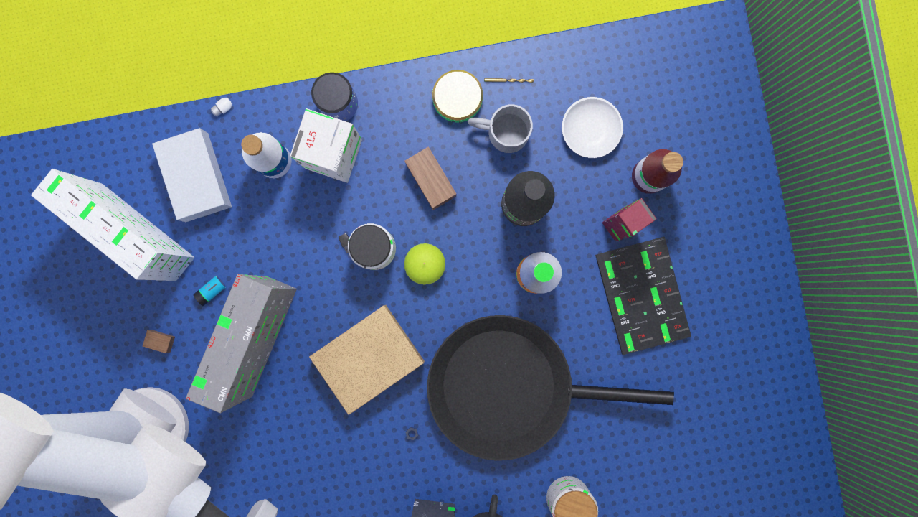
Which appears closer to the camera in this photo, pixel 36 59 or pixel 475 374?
pixel 475 374

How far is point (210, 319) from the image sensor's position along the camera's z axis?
2.081 m

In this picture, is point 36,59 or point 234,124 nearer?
point 234,124

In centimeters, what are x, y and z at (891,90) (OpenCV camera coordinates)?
(55.1, -21.4, 156.9)

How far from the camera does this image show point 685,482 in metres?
2.076

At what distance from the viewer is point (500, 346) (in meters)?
2.077

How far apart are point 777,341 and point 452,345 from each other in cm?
55.1

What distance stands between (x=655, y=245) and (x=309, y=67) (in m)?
1.051

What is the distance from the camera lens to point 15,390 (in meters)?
2.077

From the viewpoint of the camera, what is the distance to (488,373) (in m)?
2.076

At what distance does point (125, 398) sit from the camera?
1.917 metres

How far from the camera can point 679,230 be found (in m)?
2.087

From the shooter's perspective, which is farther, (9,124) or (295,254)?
(9,124)

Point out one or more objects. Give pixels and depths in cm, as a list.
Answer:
- box (241, 342): 179.7 cm

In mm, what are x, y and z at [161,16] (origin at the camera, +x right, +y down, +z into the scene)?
(-672, -546, 2776)

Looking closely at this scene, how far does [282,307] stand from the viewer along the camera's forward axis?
1.993 m

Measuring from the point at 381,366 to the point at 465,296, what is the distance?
189 millimetres

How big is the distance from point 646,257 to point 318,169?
56.7 centimetres
